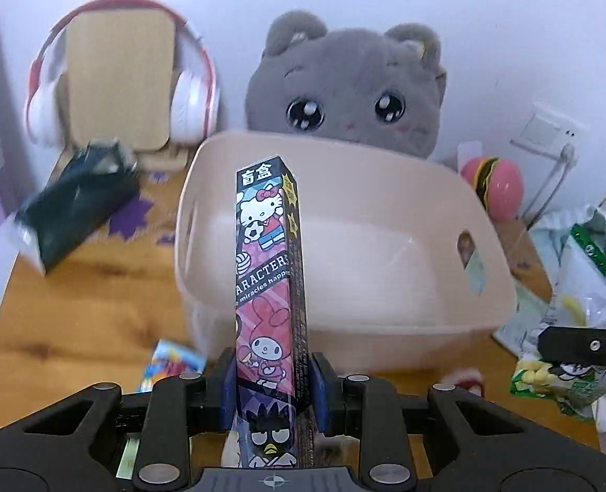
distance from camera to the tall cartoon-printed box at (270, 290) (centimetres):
13
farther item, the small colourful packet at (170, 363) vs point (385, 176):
point (385, 176)
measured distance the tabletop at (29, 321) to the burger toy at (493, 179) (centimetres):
60
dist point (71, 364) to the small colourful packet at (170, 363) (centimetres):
11
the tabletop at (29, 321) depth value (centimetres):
33
